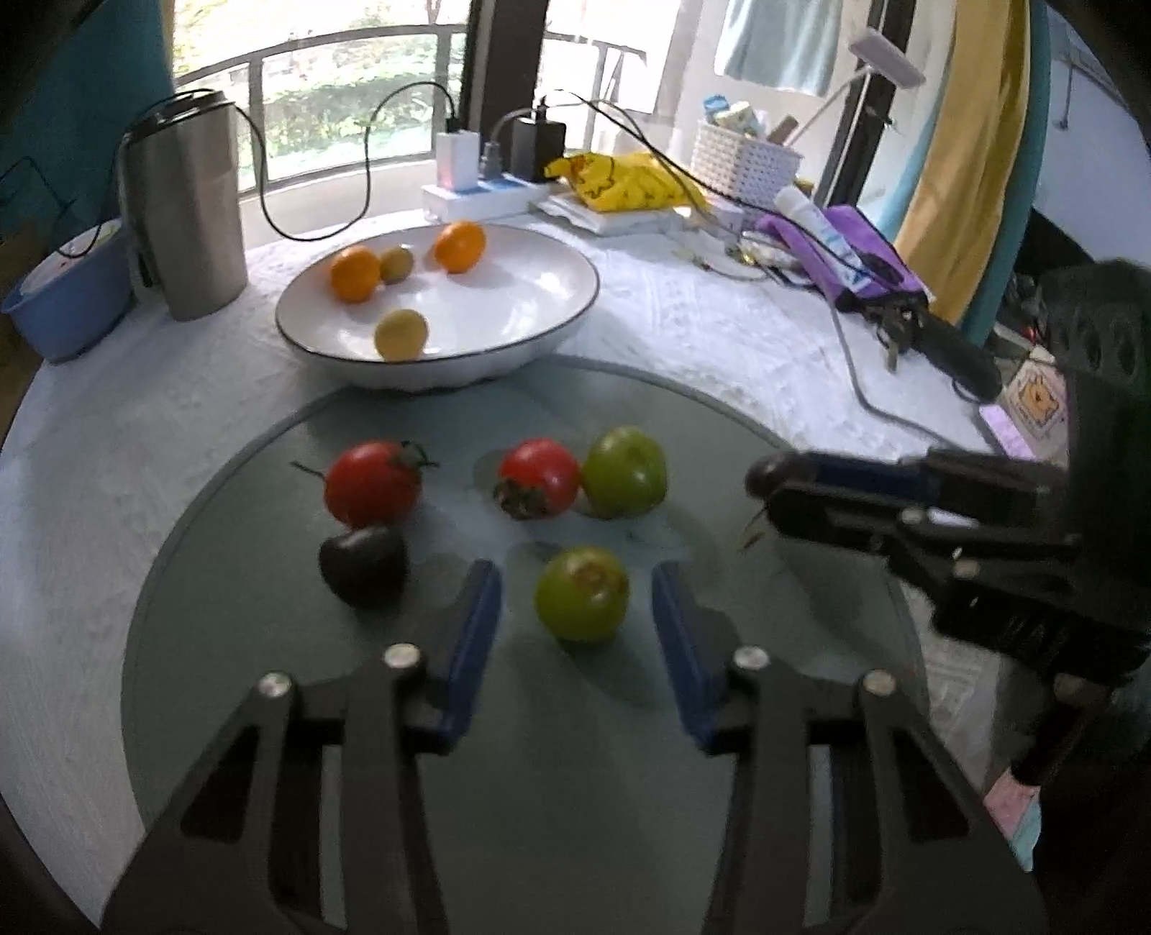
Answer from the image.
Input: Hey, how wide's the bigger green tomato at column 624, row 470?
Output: About 3.0 cm, judging by the image.
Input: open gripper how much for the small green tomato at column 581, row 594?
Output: Just about 2.7 cm.
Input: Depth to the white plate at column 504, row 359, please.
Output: Close to 17.4 cm.
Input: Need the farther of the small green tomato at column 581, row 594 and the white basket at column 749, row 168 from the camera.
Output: The white basket is the more distant one.
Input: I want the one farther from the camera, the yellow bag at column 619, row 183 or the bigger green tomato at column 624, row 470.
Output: Farther: the yellow bag
